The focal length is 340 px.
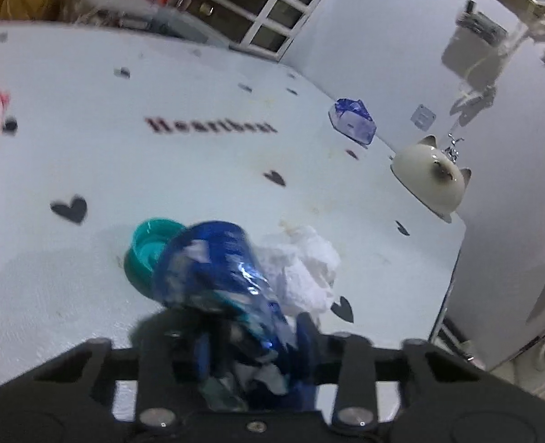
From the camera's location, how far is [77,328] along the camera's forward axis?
0.151 m

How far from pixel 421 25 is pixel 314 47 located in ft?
1.103

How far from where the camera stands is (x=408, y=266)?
0.411 m

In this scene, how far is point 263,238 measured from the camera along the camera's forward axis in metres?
0.295

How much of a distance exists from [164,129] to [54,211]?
17.8cm

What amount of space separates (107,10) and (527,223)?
1190 mm

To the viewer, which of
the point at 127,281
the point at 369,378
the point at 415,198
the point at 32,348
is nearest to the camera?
the point at 369,378

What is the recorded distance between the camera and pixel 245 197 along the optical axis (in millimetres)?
327

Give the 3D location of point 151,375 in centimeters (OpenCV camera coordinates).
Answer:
(-2.8, 3.6, 7.0)

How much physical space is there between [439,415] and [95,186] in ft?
0.833

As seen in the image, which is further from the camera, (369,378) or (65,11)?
(65,11)

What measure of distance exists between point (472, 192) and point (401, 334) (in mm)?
638

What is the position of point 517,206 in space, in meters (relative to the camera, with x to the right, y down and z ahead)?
(0.626, -0.046, 0.695)

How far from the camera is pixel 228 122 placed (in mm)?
439

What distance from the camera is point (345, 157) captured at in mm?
594

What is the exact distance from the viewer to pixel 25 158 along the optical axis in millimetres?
207

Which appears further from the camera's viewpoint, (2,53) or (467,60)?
(467,60)

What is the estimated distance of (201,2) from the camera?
84.2cm

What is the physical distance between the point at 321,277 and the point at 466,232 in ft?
2.391

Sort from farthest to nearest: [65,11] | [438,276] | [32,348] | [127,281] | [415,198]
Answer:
[65,11] → [415,198] → [438,276] → [127,281] → [32,348]

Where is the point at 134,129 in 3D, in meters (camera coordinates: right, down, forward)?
(-0.138, -0.094, 0.313)

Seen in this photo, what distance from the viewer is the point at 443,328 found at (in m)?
0.769

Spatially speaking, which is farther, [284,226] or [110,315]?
[284,226]
